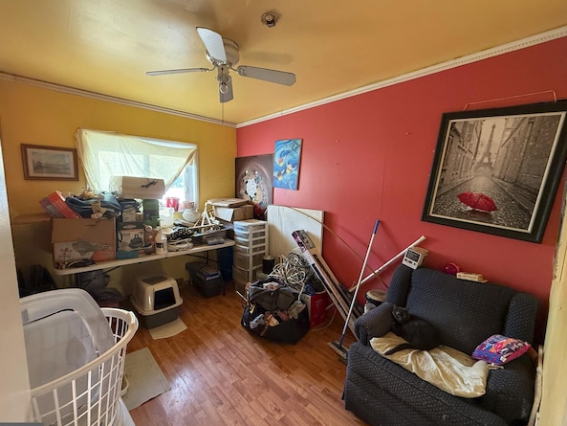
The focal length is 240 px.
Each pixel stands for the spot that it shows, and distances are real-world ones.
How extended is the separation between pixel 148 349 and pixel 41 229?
1533 millimetres

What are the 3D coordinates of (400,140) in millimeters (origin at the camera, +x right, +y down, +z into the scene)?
(993, -618, 2097)

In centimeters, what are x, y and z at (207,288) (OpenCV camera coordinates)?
(-96, 94, 292)

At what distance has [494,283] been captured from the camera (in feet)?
5.60

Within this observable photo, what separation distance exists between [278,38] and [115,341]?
187cm

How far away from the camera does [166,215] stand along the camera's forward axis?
3.08 m

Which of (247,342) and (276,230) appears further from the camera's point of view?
(276,230)

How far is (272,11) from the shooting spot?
1.31 meters

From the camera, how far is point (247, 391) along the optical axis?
66.2 inches

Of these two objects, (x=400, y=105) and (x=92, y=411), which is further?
(x=400, y=105)

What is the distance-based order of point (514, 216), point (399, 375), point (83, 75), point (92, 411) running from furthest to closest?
point (83, 75) → point (514, 216) → point (399, 375) → point (92, 411)

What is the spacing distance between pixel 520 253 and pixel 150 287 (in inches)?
117

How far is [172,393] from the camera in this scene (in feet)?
5.36

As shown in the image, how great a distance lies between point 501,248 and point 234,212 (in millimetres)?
2656

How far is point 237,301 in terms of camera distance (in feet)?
9.63

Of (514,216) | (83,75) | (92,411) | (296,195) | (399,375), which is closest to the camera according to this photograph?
(92,411)

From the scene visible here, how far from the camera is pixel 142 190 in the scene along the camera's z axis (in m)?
2.37

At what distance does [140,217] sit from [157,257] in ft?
1.40

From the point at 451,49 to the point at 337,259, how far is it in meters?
1.94

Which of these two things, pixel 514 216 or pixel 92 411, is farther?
pixel 514 216

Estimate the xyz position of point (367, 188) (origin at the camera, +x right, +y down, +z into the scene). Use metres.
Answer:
(0.80, -0.23, 2.32)

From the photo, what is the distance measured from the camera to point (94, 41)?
1.54 meters

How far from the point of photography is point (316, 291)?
8.19 ft
